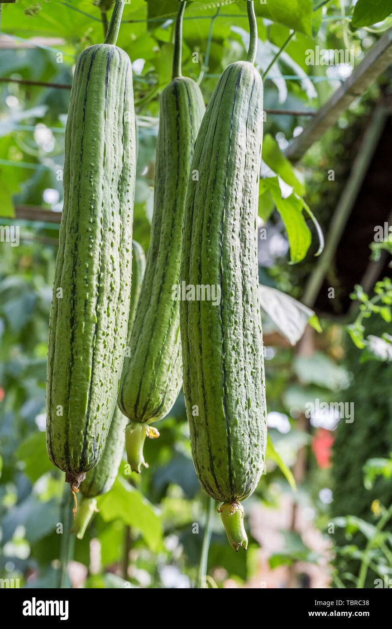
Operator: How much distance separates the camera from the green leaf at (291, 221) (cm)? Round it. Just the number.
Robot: 84
